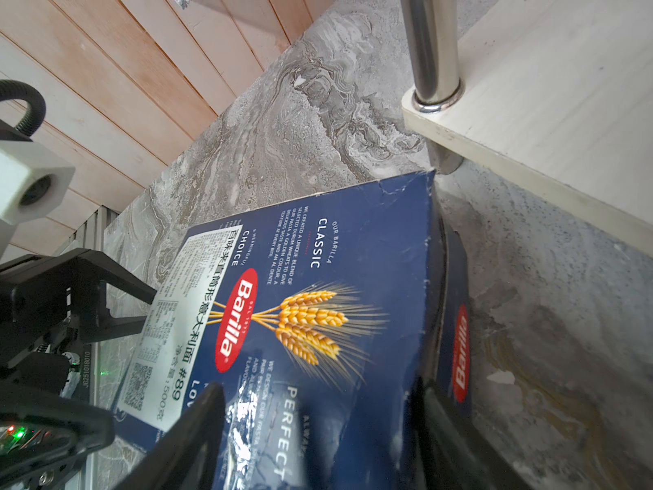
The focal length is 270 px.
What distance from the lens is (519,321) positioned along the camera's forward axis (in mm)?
162

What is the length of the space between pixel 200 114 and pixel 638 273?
0.572m

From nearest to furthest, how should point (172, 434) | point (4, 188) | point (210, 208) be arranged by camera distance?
point (172, 434), point (4, 188), point (210, 208)

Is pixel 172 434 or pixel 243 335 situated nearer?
pixel 172 434

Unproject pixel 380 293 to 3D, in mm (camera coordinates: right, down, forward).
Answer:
(22, 18, 112)

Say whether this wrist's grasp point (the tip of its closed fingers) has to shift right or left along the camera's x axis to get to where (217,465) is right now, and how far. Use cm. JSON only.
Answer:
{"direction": "left", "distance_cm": 2.6}

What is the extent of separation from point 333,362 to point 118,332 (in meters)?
0.184

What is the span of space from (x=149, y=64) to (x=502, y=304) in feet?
1.774

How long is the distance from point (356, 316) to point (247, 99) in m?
0.417

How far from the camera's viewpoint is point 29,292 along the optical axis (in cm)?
14.4

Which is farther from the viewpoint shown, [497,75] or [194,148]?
[194,148]

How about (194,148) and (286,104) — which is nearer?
(286,104)

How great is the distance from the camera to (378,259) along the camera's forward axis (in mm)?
120

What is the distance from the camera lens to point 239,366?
13.0 cm

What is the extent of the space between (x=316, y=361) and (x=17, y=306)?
0.162m

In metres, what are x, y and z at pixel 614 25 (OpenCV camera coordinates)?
(0.141, -0.101, 0.139)

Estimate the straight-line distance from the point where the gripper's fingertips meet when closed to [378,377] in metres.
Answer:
0.022

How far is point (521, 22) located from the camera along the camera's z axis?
166mm

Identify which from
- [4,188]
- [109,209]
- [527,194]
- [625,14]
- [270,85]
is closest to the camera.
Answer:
[4,188]

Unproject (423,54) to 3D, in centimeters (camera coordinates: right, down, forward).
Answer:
(5.2, -9.6, 14.9)

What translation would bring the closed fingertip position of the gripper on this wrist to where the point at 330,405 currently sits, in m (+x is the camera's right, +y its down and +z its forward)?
(0.004, 0.006, 0.006)

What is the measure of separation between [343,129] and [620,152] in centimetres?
22.3

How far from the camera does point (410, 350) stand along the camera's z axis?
9.7cm

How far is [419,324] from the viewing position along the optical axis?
3.92 inches

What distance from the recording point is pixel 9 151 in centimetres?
10.9

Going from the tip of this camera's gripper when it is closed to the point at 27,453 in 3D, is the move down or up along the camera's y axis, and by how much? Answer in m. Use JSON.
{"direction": "down", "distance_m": 0.030}

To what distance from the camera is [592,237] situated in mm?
164
